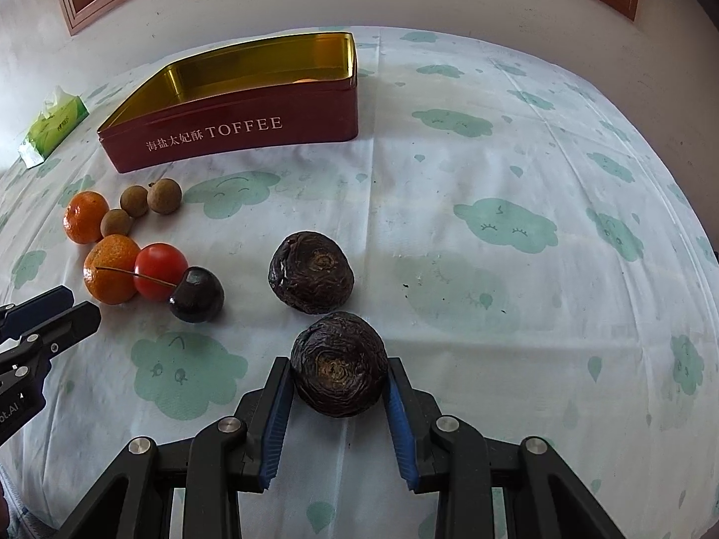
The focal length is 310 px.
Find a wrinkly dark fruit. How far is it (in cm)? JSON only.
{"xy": [339, 360], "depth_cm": 10.4}
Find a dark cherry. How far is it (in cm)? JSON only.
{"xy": [198, 297], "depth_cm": 13.1}
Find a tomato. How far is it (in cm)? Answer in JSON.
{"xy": [159, 261], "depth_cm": 13.7}
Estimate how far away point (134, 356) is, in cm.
13.6
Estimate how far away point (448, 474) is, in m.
0.060
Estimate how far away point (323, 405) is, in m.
0.102
